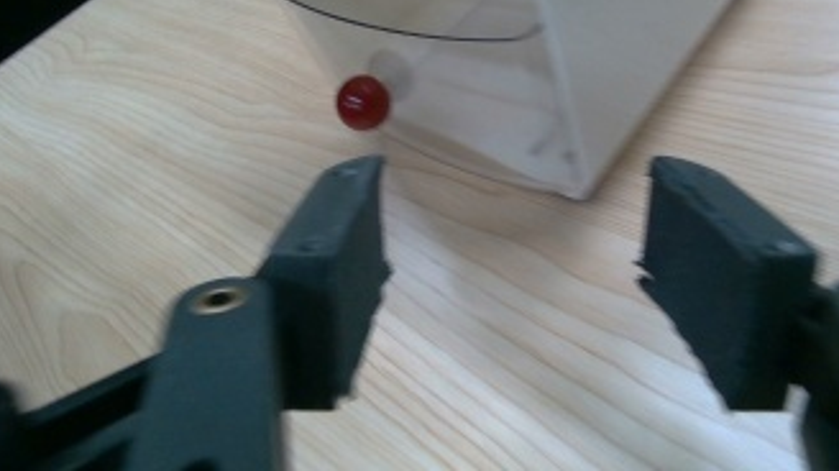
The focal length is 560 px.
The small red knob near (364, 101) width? 1.7 centimeters
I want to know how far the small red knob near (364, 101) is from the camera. 17.5 centimeters
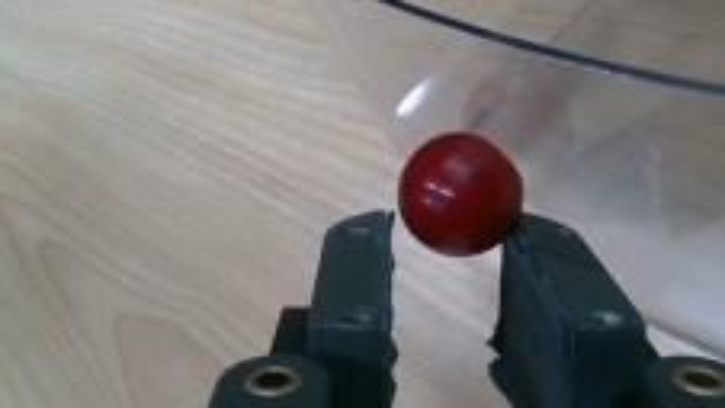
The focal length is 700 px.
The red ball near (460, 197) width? 1.7 centimeters
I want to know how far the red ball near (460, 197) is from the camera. 9.3 centimeters
